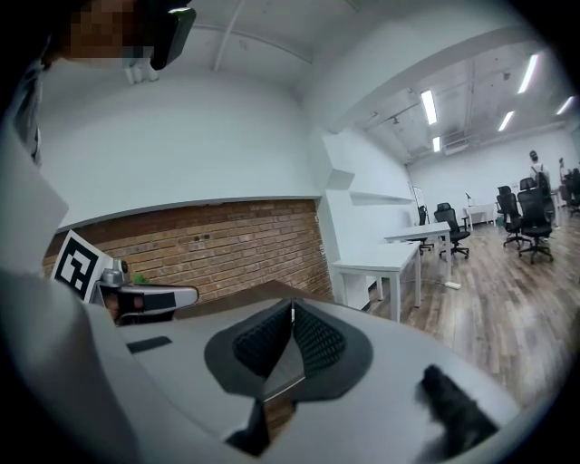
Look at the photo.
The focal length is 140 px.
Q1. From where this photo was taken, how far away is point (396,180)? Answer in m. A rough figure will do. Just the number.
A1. 3.2

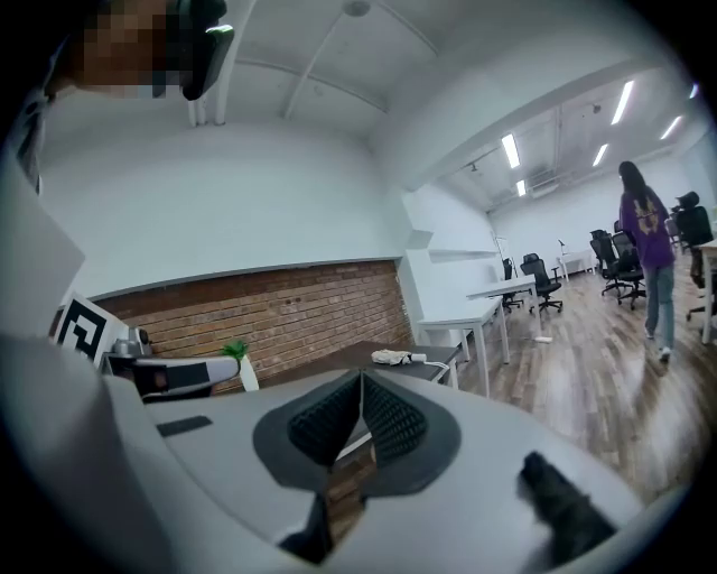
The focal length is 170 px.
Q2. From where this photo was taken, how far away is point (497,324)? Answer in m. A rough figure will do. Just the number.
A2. 2.8

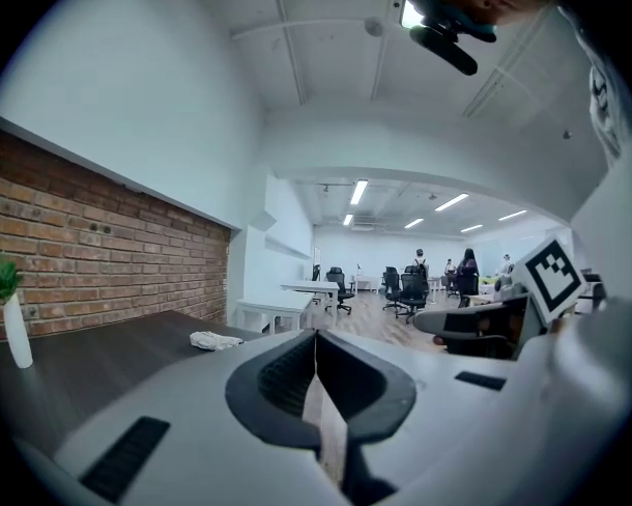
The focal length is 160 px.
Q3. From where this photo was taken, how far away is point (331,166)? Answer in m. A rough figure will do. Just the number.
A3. 1.6

